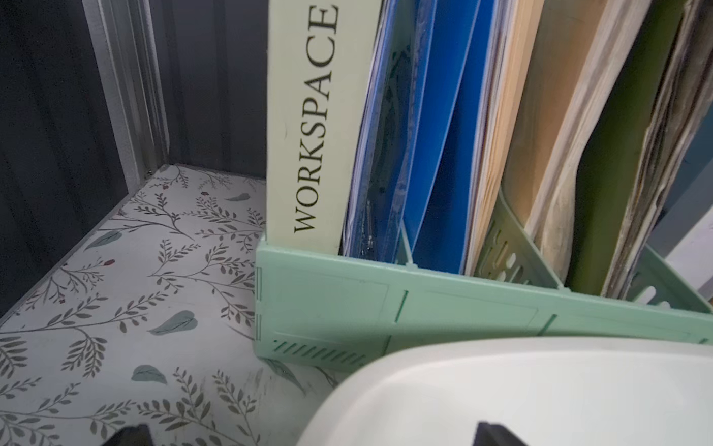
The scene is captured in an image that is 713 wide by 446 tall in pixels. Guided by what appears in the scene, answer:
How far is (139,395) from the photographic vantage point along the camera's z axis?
0.181 metres

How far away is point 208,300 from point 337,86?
18.2 cm

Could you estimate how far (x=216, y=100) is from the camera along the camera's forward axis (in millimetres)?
397

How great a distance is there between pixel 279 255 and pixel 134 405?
12.1 centimetres

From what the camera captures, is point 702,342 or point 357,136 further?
point 702,342

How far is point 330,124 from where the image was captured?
0.149 meters

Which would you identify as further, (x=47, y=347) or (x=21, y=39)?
(x=21, y=39)

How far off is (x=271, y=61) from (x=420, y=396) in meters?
0.140

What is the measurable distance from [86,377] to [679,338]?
0.336 meters

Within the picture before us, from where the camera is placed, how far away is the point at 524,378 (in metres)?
0.157

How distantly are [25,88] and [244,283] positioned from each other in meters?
0.226

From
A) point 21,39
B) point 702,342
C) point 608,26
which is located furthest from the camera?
point 21,39

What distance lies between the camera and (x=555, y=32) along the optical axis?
0.666ft

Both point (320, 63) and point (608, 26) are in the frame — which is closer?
point (320, 63)

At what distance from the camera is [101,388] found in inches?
7.03

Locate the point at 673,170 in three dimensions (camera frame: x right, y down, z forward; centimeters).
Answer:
(15.0, -2.2, 19.1)

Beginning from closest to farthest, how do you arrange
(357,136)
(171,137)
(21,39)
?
(357,136), (21,39), (171,137)

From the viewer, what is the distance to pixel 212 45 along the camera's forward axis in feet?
1.208

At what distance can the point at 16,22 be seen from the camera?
9.17 inches

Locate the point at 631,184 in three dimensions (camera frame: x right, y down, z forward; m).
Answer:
(0.137, -0.017, 0.197)

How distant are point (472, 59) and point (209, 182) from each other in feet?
0.989

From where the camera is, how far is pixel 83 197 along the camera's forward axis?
1.013 feet

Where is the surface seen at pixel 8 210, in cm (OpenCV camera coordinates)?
(-27.0, -1.0, 23.0)
